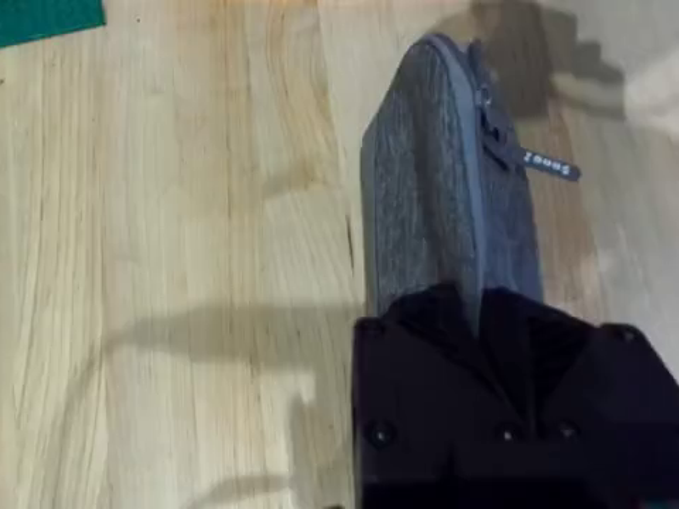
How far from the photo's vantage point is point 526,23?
0.321m

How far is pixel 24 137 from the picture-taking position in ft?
0.989

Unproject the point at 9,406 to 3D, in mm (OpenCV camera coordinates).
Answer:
(-172, 79, 269)

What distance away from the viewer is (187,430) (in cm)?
26.7

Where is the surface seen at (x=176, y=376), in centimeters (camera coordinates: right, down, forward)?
(-8.6, 6.5, 27.3)

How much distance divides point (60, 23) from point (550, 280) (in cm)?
32.8

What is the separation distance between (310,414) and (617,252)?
193mm

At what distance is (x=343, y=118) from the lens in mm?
305

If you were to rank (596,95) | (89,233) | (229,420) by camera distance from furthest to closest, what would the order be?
(596,95) > (89,233) > (229,420)

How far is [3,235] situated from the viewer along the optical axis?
0.947 feet

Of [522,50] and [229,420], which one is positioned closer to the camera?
[229,420]

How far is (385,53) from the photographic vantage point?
1.034ft

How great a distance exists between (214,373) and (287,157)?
12.8 centimetres

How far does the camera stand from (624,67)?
0.315 metres

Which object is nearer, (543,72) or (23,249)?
(23,249)

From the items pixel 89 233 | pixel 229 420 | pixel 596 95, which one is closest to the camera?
pixel 229 420

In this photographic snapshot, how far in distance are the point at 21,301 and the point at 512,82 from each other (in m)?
0.308

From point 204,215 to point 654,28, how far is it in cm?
29.8

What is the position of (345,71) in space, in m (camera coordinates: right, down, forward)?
(0.004, -0.111, 0.312)

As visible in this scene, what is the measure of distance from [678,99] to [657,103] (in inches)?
0.54

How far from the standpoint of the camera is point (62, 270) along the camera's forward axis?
28.5 cm

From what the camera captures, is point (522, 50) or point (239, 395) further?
point (522, 50)

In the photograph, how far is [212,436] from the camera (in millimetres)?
266
